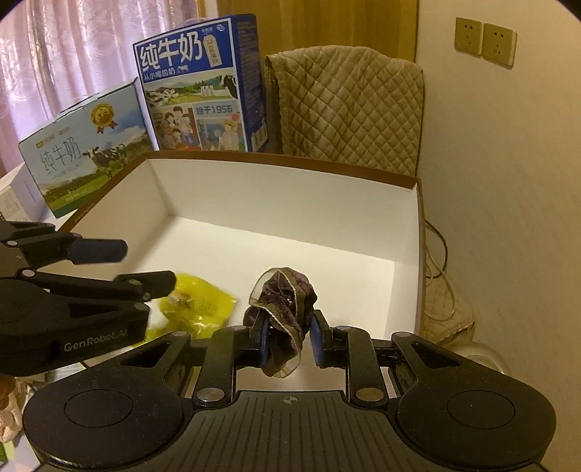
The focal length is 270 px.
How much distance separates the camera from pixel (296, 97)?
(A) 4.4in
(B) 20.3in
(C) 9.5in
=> (B) 20.3in
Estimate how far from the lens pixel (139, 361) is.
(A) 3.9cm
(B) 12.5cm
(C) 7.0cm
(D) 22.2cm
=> (C) 7.0cm
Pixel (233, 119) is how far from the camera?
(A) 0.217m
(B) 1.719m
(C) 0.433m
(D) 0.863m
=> (C) 0.433m
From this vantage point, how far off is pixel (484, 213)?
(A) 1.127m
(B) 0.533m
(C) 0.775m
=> (B) 0.533m
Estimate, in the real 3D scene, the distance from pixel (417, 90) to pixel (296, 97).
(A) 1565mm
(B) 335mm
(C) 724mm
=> (B) 335mm
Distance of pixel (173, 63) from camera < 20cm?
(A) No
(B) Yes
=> (A) No
